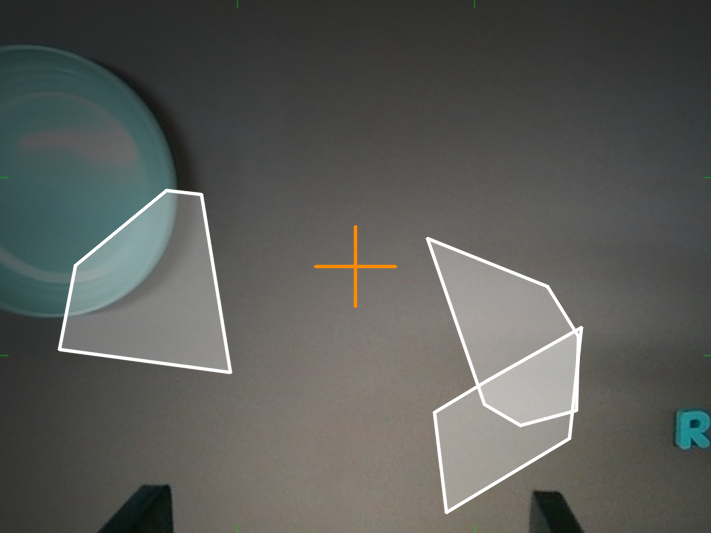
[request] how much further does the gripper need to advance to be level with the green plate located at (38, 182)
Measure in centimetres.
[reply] 31.6 centimetres
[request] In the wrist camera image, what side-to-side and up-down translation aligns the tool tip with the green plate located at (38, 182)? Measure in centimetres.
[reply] Left 26.4 centimetres, then up 11.9 centimetres
